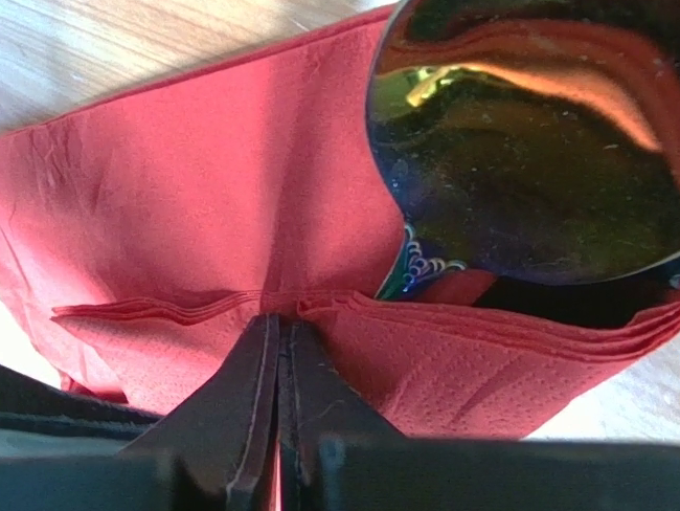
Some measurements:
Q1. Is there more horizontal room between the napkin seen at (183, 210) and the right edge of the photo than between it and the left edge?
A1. Yes

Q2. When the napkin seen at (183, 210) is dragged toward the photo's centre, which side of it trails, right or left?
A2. Left

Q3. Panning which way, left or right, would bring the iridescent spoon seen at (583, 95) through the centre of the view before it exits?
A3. Right

